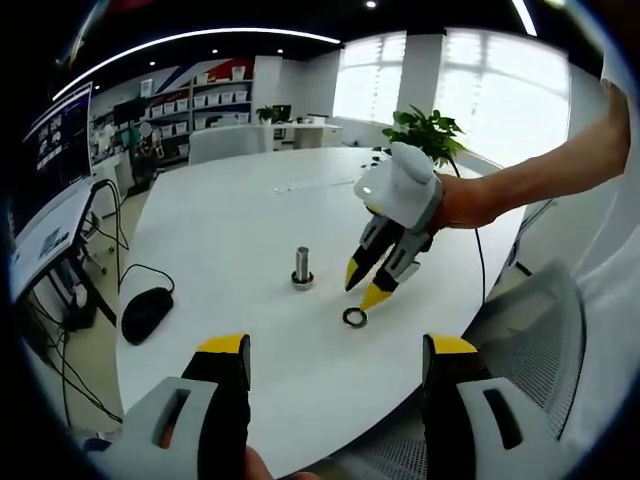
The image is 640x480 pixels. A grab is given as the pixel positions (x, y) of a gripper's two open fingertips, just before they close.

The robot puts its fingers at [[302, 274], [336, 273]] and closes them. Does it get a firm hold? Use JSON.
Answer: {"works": false, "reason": "slips"}

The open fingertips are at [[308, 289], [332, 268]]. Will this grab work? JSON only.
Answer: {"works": false, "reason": "misses"}

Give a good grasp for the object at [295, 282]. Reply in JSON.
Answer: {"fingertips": [[286, 270], [316, 261]]}

